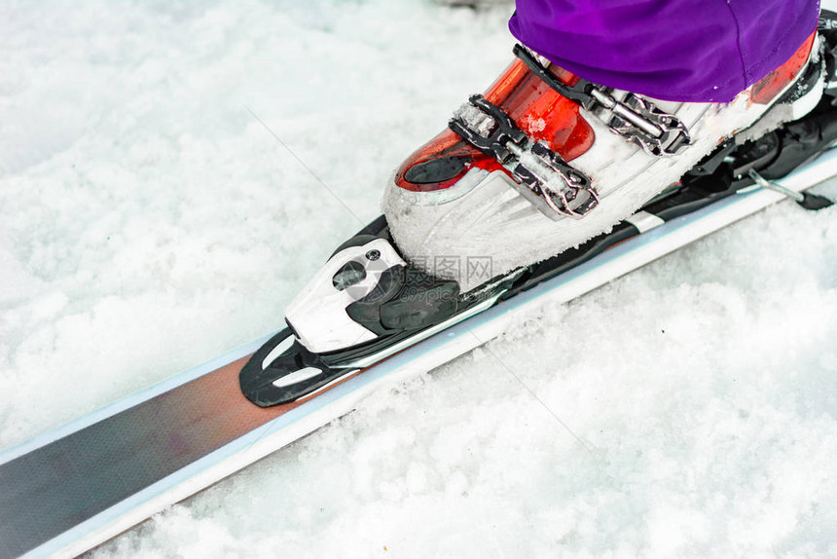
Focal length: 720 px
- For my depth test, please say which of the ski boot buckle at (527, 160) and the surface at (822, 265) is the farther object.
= surface at (822, 265)
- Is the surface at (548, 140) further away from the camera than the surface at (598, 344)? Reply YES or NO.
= NO
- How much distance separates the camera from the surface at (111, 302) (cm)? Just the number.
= 62
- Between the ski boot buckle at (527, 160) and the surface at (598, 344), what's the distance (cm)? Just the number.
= 20
